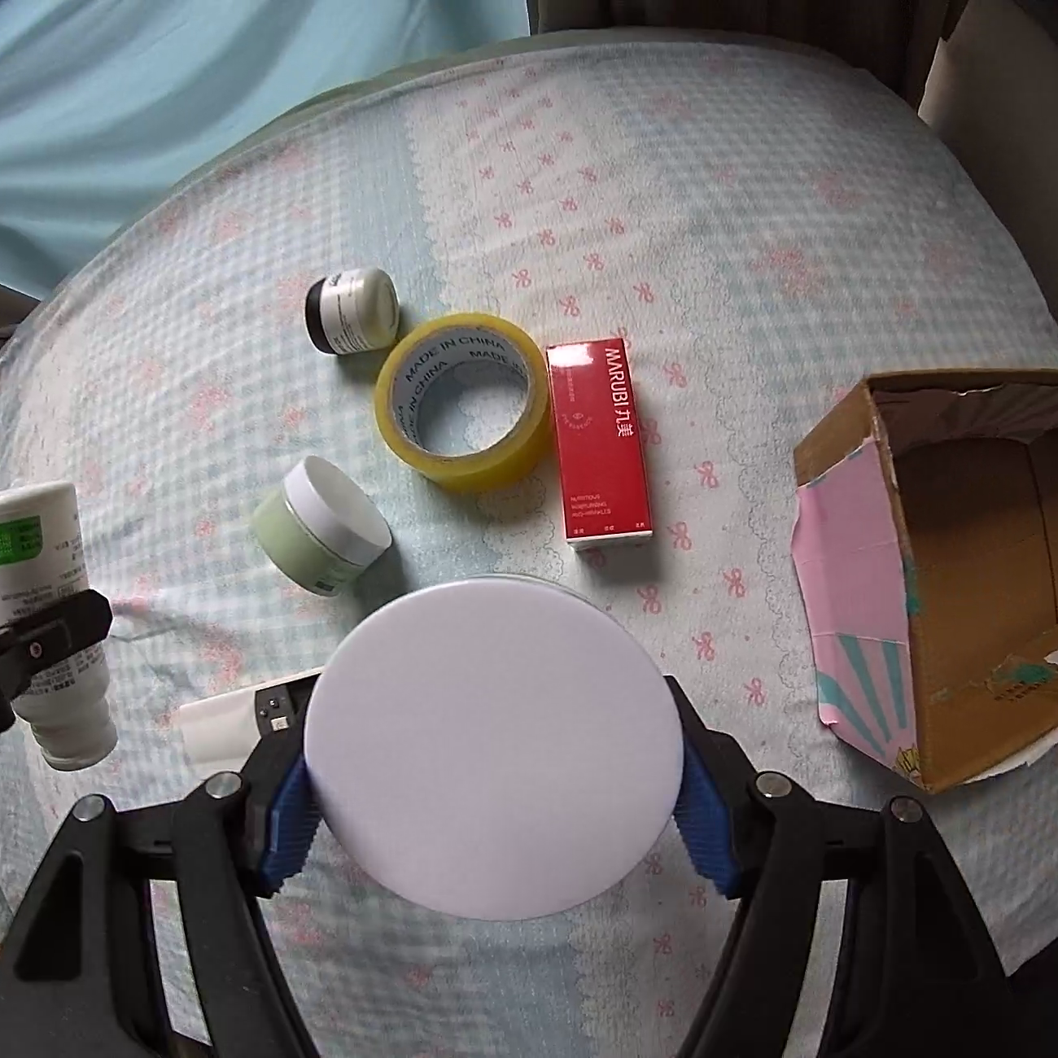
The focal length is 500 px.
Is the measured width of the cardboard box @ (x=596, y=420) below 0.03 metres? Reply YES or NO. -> NO.
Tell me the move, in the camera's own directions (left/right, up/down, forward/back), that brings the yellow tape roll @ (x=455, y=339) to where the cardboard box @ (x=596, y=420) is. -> Right by 0.072 metres, down by 0.054 metres, back by 0.025 metres.
